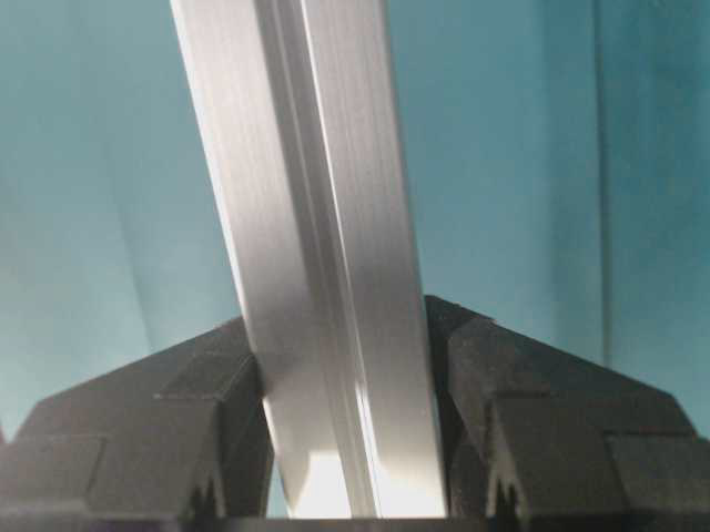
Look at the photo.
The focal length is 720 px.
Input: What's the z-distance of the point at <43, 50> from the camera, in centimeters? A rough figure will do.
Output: Approximately 44 centimeters.
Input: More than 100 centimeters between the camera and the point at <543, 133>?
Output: No.
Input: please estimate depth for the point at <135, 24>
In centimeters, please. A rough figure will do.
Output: Approximately 44 centimeters.
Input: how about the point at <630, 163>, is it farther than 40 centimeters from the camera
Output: Yes.
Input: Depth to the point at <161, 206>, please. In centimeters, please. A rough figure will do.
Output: Approximately 47 centimeters.
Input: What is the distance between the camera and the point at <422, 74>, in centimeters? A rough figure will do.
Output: Approximately 46 centimeters.
